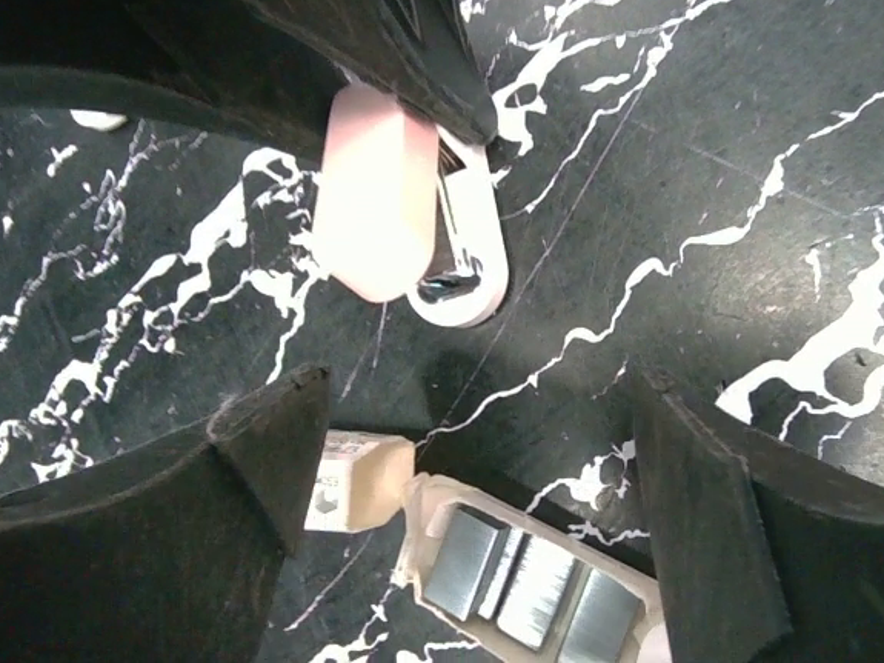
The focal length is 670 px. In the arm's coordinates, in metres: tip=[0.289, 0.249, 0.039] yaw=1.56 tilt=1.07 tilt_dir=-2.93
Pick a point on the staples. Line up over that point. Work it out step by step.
Staples: at (526, 586)
Going straight down, the gripper lands at: (515, 382)
Gap right in the picture ≈ 0.005 m
Gap up in the picture ≈ -0.048 m
Picture right, in the arm's axes = (cos(yaw), sin(yaw)) = (cos(1.56), sin(1.56)) = (0.011, 1.000)
Picture up, in the arm's axes = (-sin(yaw), cos(yaw)) = (-1.000, 0.011)
Move = gap right · picture right + gap up · picture up = 0.005 · (0.011, 1.000) + (-0.048) · (-1.000, 0.011) = (0.048, 0.004) m
Target = tip + move = (0.289, 0.249) + (0.048, 0.004) = (0.337, 0.253) m
Distance to move = √(0.048² + 0.004²) = 0.048 m
Already lined up (within 0.02 m)? 0.048 ≥ 0.02, so no
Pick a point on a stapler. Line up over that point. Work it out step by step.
Stapler: at (466, 286)
Going straight down, the gripper lands at: (515, 382)
Gap right in the picture ≈ -0.010 m
Gap up in the picture ≈ 0.024 m
Picture right, in the arm's axes = (cos(yaw), sin(yaw)) = (cos(1.56), sin(1.56)) = (0.011, 1.000)
Picture up, in the arm's axes = (-sin(yaw), cos(yaw)) = (-1.000, 0.011)
Move = gap right · picture right + gap up · picture up = -0.010 · (0.011, 1.000) + 0.024 · (-1.000, 0.011) = (-0.024, -0.010) m
Target = tip + move = (0.289, 0.249) + (-0.024, -0.010) = (0.265, 0.239) m
Distance to move = √((-0.024)² + (-0.010)²) = 0.026 m
Already lined up (within 0.02 m)? 0.026 ≥ 0.02, so no
